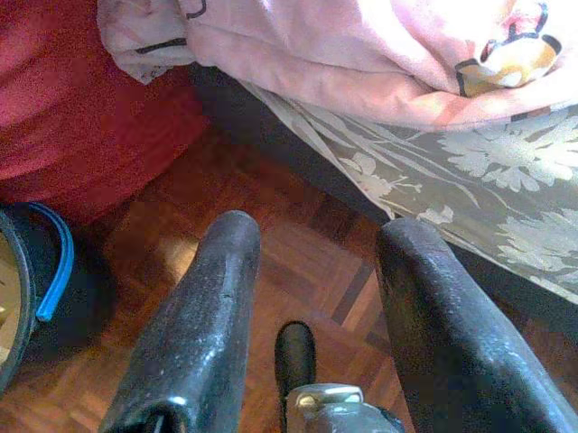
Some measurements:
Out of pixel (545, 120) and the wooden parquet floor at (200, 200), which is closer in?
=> pixel (545, 120)
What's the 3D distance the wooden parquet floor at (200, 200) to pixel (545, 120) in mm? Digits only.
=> 549
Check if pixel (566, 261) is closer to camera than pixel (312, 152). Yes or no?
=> Yes.
